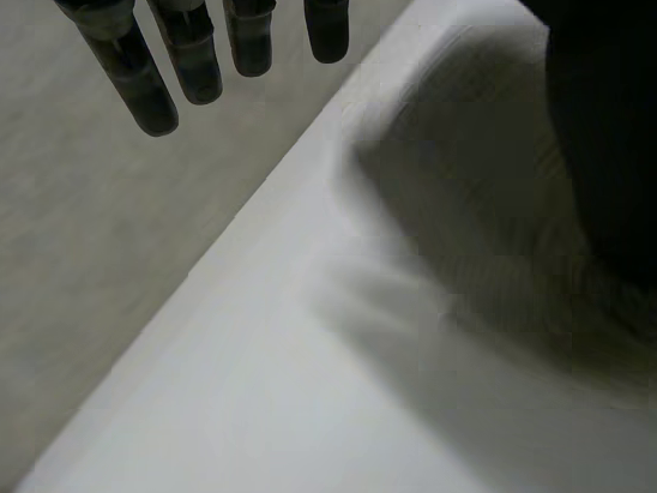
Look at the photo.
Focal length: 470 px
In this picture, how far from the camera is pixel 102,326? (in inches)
23.6 inches
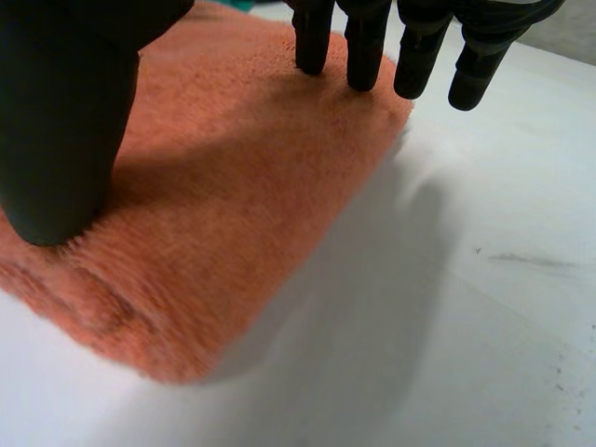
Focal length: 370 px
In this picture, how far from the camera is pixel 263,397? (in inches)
4.2 inches
